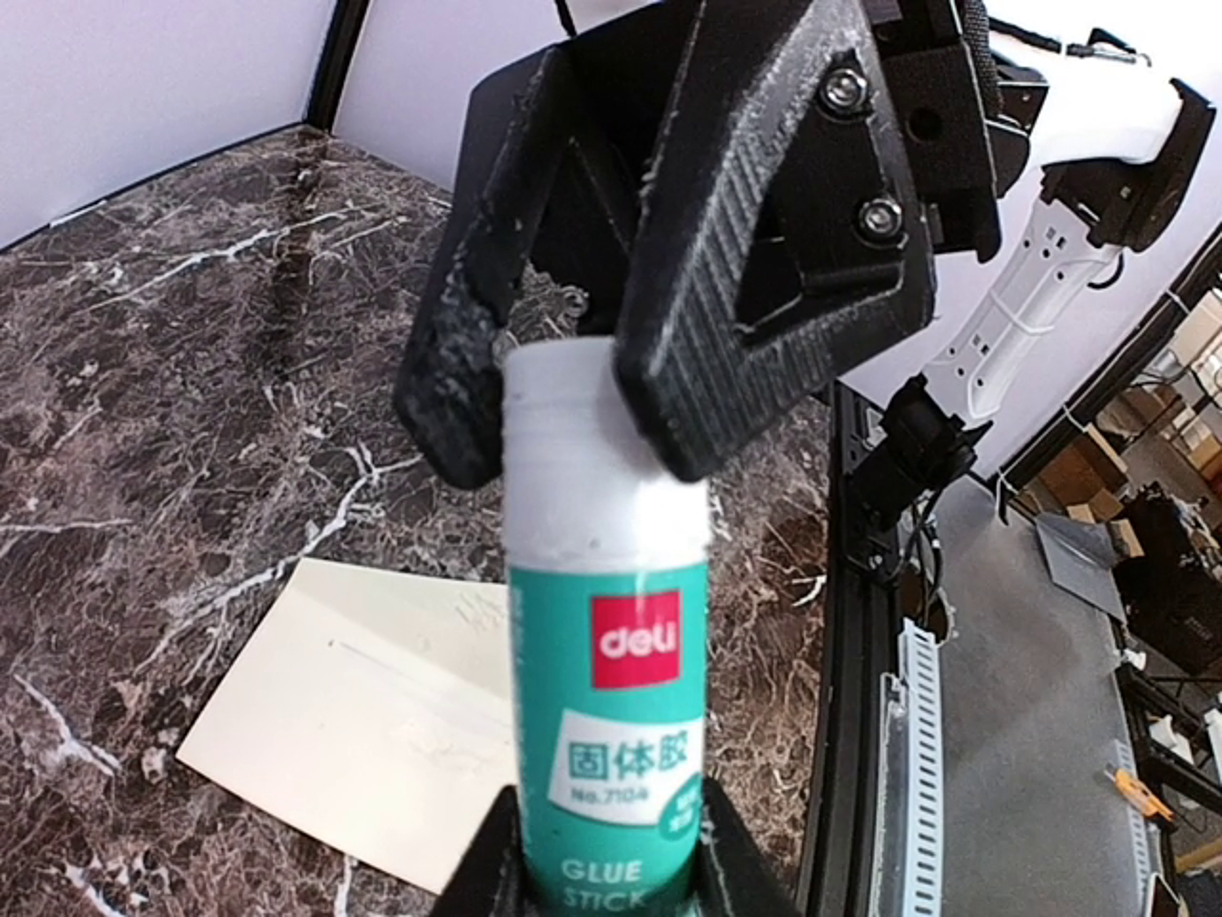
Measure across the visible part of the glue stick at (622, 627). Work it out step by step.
Actual span ≈ 2.1 cm
Endpoints: (512, 627), (705, 627)
Span in the image = 705 − 512 = 193 px
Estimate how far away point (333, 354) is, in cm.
43.8
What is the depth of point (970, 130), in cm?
10.1
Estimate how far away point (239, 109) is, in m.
0.579
